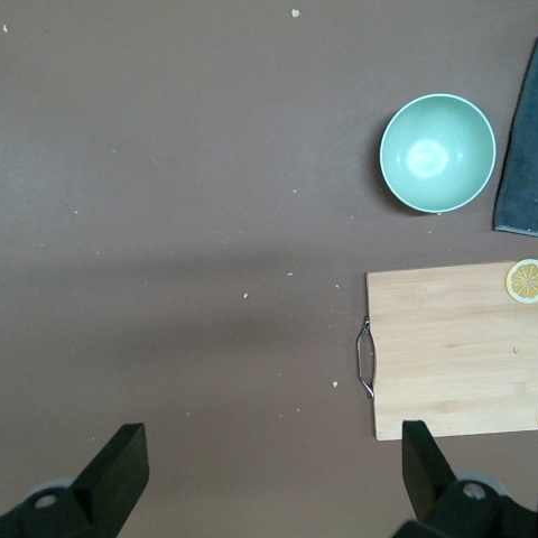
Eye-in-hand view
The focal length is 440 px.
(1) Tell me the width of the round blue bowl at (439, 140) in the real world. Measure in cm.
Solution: Roughly 13.4 centimetres
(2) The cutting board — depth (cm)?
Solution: Roughly 57.6 centimetres
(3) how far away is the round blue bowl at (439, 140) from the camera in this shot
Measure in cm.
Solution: Roughly 53.1 centimetres
